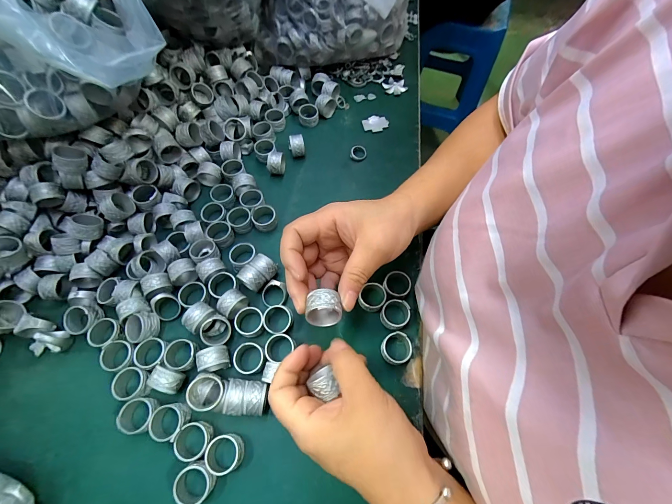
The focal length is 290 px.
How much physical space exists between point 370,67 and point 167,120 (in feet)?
1.00

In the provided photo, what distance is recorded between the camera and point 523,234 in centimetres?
18.4

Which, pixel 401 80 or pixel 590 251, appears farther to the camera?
pixel 401 80

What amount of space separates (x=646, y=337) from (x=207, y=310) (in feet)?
0.97

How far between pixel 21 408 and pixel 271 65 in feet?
1.63

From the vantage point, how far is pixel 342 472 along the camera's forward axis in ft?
0.56

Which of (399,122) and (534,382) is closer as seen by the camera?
(534,382)

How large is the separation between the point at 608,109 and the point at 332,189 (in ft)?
0.91

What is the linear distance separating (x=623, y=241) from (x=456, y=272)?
0.10 meters

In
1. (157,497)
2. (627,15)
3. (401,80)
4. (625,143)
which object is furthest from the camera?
(401,80)

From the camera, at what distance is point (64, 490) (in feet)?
0.78

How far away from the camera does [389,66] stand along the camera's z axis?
1.511ft

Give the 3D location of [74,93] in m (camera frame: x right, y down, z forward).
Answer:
(-0.258, -0.156, 0.289)

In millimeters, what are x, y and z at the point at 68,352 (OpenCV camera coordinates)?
(-261, 98, 286)

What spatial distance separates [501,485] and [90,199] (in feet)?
1.45

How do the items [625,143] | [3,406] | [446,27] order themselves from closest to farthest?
[625,143] → [3,406] → [446,27]

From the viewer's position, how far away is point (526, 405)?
15.0 centimetres

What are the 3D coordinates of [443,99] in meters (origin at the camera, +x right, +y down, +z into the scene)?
(0.494, -0.698, 1.340)

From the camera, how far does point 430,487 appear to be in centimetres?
16.5

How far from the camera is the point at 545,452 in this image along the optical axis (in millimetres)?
133

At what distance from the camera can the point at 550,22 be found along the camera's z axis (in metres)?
1.48

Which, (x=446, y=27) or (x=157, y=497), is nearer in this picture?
(x=157, y=497)

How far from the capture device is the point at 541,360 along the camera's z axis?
0.526 ft
